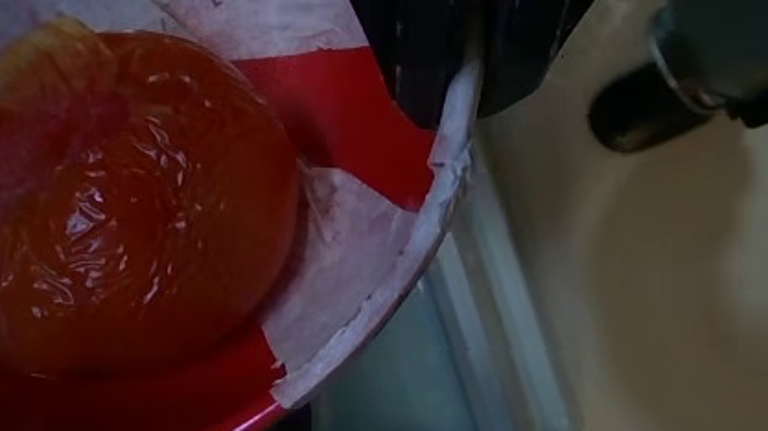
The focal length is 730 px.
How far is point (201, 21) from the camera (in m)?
0.155
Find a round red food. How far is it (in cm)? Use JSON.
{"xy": [109, 201], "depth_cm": 11.7}
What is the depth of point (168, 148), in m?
0.121
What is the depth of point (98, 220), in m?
0.117
